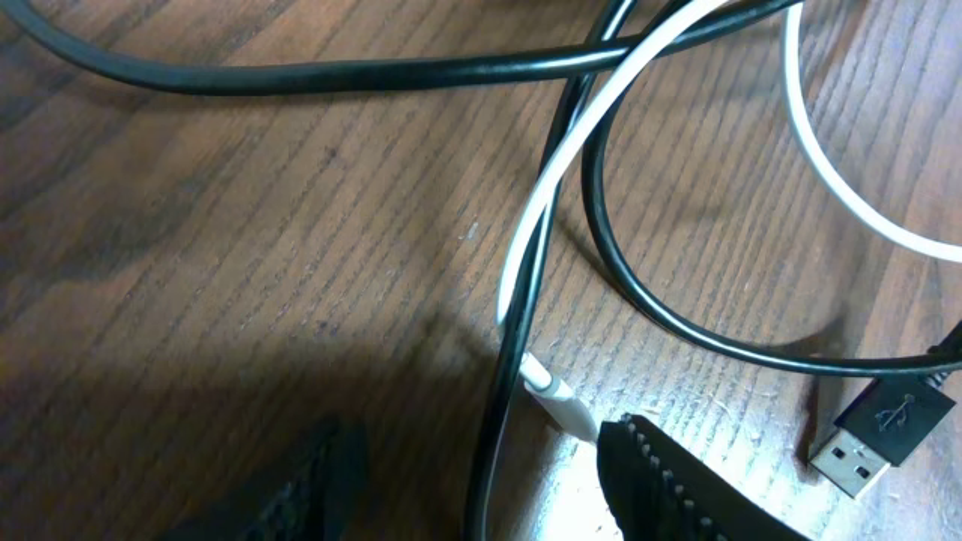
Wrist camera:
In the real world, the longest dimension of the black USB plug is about 3.2 centimeters.
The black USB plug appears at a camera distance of 11.6 centimeters.
